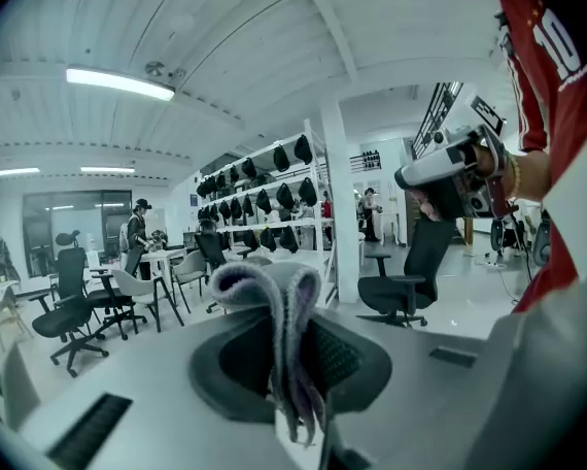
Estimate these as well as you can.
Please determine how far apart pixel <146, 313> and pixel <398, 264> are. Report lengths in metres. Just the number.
3.846
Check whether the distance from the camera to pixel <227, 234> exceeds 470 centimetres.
No
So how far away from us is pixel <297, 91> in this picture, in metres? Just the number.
1.759
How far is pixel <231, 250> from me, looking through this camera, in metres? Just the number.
2.000
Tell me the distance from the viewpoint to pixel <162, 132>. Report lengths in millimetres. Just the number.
1936
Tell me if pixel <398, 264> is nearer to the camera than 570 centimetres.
Yes
